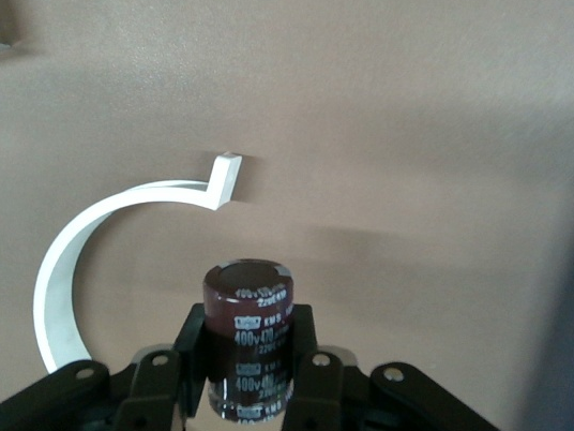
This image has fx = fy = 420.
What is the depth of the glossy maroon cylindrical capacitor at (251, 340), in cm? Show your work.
Real size ~ 2.8 cm
Edge pixels: (207, 342), (290, 339)
Size in the image = sqrt((290 - 207)**2 + (342 - 339)**2) = 83 px
Distance = focal length * real size / size in the image = 420 * 2.8 / 83 = 14.2 cm
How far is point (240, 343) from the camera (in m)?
0.131
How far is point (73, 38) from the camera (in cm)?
21.4
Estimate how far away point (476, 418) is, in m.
0.093
